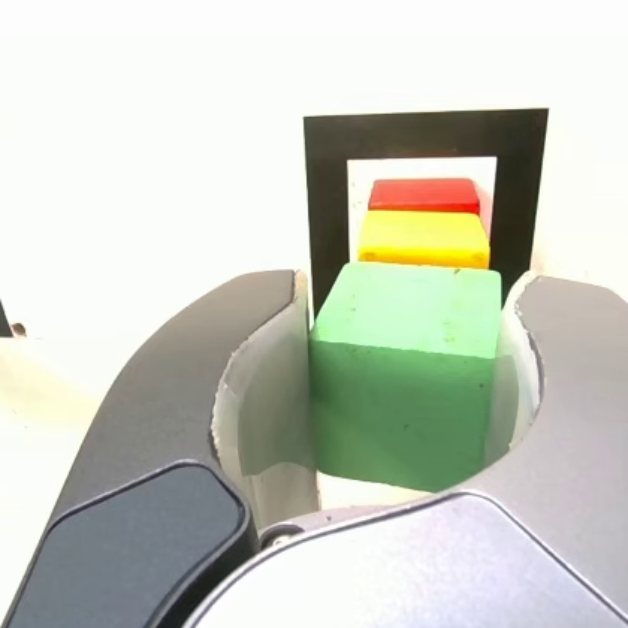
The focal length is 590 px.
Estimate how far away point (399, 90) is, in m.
0.23
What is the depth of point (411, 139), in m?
0.24
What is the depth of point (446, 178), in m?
0.24
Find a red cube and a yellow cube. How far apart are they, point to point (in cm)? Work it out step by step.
Red cube: pixel (392, 195), depth: about 22.4 cm
Yellow cube: pixel (395, 236), depth: about 18.6 cm
Difference in the image plane: about 2.3 cm
Depth difference = 22.4 - 18.6 = 3.8 cm
Total distance = sqrt(difference in the image plane^2 + depth difference^2) = sqrt(2.3^2 + 3.8^2) = 4.4 cm
